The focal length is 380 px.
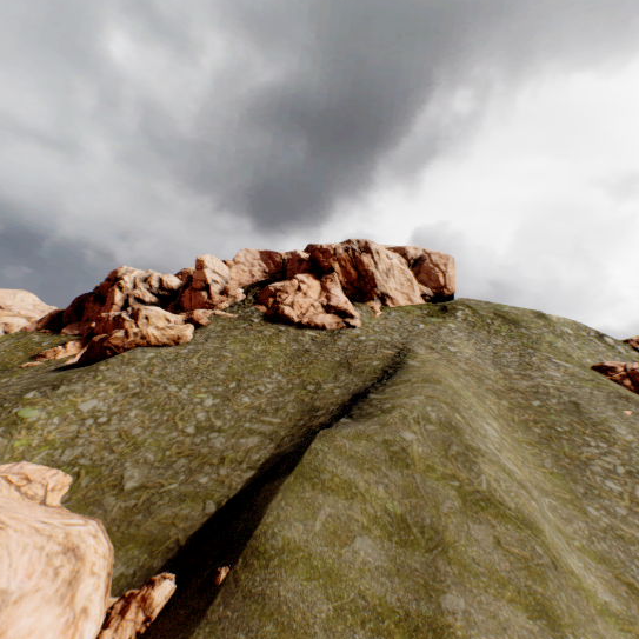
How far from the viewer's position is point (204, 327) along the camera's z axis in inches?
1828

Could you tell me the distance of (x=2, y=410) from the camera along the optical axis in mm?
27390

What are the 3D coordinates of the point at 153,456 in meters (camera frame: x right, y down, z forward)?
(-10.69, 8.78, 24.63)

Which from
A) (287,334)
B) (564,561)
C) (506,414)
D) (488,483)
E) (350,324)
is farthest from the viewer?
(350,324)

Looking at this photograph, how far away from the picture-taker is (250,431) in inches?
1056

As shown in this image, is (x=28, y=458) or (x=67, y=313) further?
(x=67, y=313)

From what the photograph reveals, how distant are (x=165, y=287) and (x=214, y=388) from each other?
118 feet

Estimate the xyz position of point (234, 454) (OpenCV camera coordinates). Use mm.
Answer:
(-5313, 8470, 23969)

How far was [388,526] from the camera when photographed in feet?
44.5

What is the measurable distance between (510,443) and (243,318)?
3460cm

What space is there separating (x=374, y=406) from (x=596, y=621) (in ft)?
39.8

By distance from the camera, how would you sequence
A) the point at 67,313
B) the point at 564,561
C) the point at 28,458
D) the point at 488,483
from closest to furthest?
the point at 564,561
the point at 488,483
the point at 28,458
the point at 67,313

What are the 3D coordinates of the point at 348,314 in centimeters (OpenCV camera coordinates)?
(386, -63, 4941)

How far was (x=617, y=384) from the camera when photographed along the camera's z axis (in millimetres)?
38744

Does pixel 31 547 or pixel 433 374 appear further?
pixel 433 374

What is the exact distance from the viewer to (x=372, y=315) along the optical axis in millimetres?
52572

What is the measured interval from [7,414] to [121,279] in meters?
36.2

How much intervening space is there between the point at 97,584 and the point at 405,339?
36771 mm

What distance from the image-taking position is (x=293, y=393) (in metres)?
32.2

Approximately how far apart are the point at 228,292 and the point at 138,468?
35.8m

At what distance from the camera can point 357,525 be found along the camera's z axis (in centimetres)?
1326

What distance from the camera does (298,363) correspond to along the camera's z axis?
3893 centimetres
